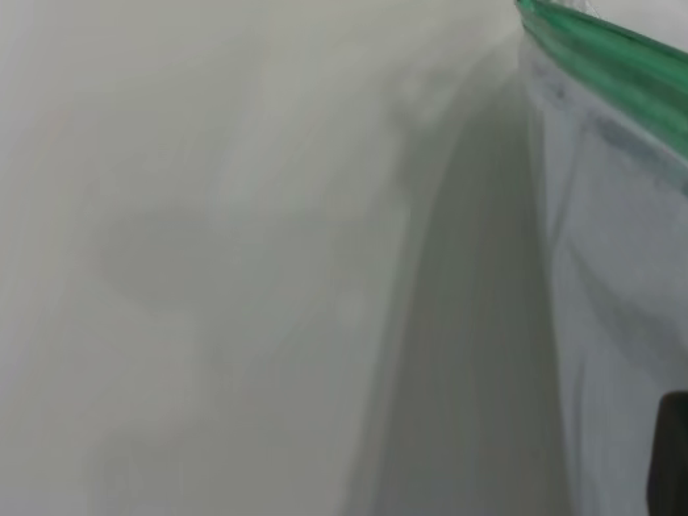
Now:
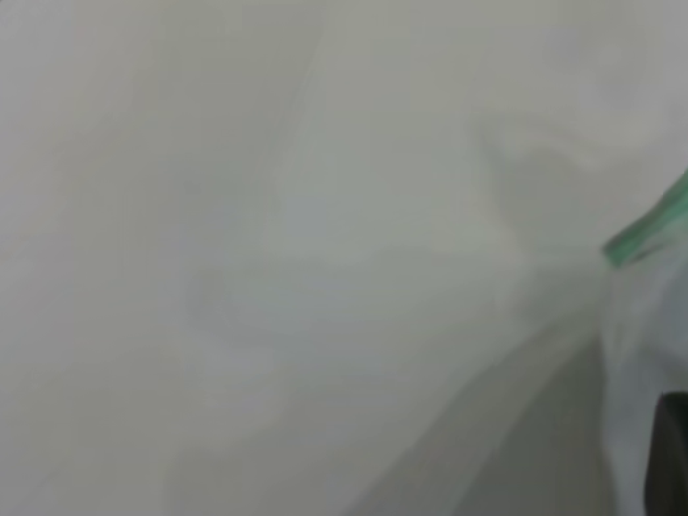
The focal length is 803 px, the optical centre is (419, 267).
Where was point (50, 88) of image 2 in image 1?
out of view
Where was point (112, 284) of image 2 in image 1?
out of view
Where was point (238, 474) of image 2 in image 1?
[86, 367]
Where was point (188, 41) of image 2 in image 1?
out of view
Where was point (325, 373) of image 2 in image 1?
[179, 251]
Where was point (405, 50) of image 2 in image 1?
out of view
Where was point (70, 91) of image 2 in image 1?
out of view
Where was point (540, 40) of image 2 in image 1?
out of view
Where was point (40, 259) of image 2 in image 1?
out of view
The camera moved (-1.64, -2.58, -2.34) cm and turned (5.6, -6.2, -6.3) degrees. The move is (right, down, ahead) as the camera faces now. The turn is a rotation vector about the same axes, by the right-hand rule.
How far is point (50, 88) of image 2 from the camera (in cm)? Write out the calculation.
In image 1: out of view, so can't triangulate
Depth: about 35.6 cm
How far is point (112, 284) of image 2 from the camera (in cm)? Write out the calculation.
In image 1: out of view, so can't triangulate
Depth: about 30.9 cm
